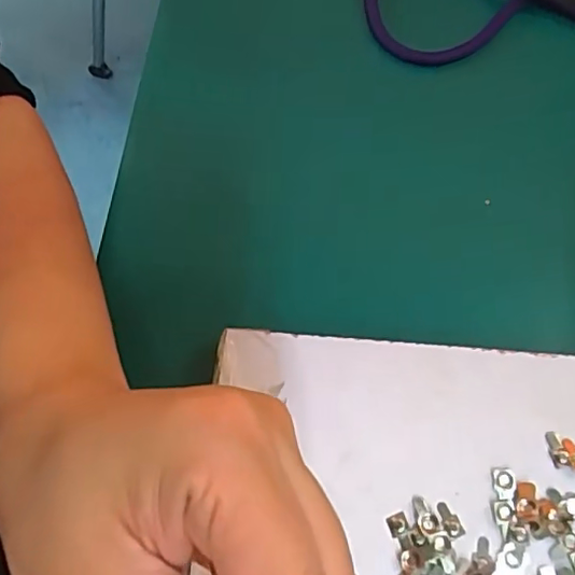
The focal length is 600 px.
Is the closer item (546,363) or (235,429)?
(235,429)

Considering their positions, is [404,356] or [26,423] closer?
[26,423]

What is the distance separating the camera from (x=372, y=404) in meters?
0.254

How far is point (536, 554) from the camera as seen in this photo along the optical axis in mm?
228

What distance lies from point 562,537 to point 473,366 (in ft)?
0.229

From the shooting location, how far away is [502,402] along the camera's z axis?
250 mm

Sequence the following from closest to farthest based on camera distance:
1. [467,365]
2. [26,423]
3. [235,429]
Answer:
[235,429] → [26,423] → [467,365]

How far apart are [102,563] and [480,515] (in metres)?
0.149

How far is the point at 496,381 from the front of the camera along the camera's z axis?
25.3 centimetres

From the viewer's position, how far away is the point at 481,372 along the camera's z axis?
0.255 metres

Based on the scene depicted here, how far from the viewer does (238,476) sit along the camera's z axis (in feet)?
0.459

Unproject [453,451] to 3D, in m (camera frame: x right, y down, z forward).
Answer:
(0.067, 0.065, 0.245)

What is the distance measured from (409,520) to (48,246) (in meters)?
0.177

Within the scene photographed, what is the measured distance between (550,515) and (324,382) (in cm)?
9.9

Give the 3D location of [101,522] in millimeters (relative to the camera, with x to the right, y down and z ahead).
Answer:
(-42, 53, 146)

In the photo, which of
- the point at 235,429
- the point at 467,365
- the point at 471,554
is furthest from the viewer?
the point at 467,365

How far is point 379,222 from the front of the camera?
0.523 m

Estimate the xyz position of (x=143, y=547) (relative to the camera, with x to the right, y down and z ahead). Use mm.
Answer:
(-33, 60, 148)

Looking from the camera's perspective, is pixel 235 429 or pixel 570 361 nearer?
pixel 235 429

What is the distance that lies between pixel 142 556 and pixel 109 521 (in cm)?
1.1

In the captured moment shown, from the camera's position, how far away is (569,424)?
0.804 ft

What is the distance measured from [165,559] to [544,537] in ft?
0.497

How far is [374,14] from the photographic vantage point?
0.354m
